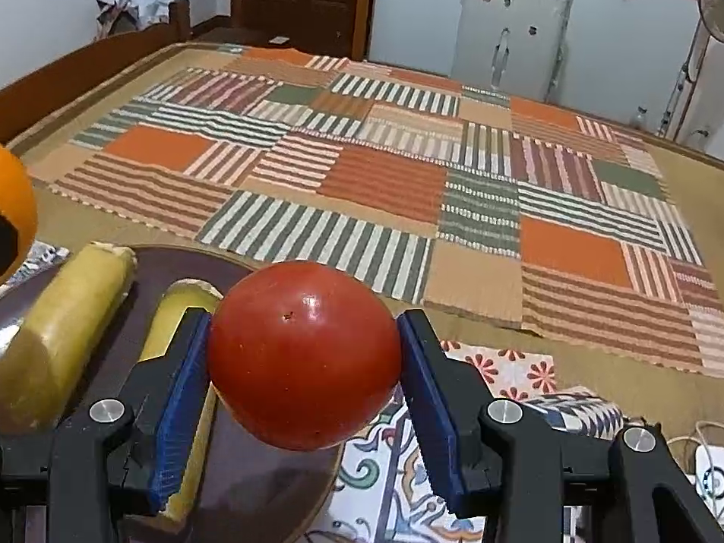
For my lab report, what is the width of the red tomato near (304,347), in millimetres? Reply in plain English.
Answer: A gripper closing on the red tomato near (304,347) needs an opening of about 43 millimetres.
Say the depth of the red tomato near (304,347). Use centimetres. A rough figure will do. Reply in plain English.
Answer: Relative to the camera, the red tomato near (304,347) sits at a depth of 10 centimetres.
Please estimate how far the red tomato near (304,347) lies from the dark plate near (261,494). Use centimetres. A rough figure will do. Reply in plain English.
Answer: distance from the red tomato near (304,347) to the dark plate near (261,494) is roughly 10 centimetres
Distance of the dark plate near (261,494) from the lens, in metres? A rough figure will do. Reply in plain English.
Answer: The dark plate near (261,494) appears at a camera distance of 0.16 metres.
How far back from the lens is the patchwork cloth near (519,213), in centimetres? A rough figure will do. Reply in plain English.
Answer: The distance between the lens and the patchwork cloth near (519,213) is 68 centimetres.
